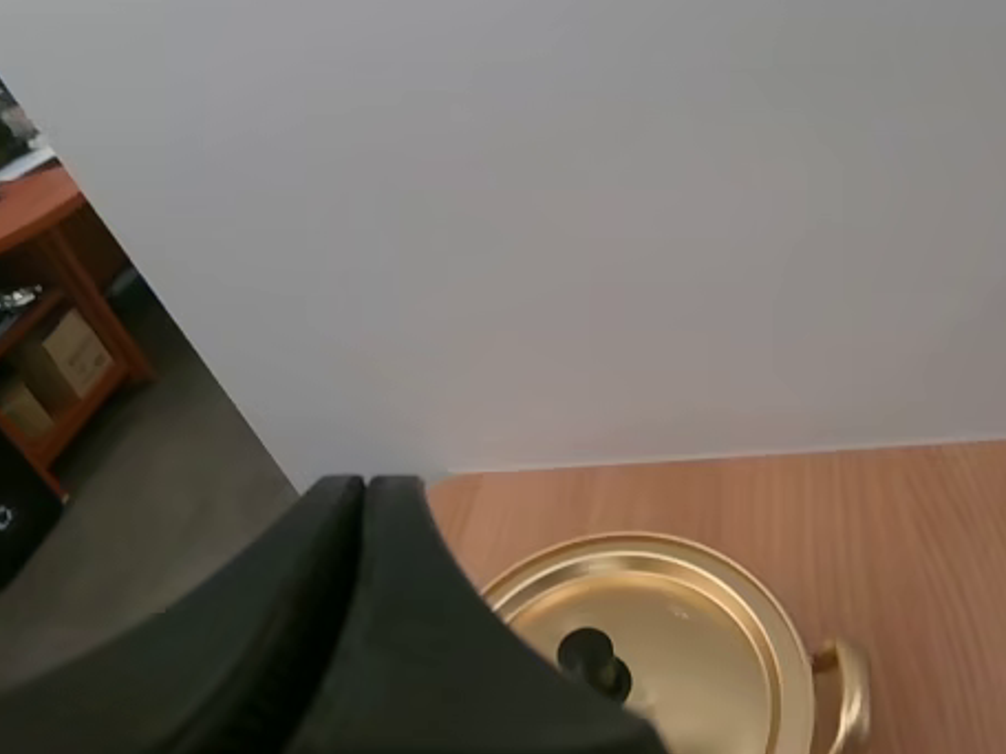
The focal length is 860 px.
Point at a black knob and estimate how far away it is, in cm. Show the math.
Location: (587, 658)
Endpoints: (561, 639), (630, 679)
Apparent size = √((630 - 561)² + (679 - 639)²) = 80 px
True size ≈ 3.2 cm
Depth = focal length · true size / apparent size = 860 · 3.2 / 80 = 34.4 cm
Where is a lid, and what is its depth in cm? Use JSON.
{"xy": [704, 658], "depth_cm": 35.7}
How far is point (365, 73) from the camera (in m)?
0.43
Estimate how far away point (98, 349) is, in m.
2.38
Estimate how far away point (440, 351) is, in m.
0.55
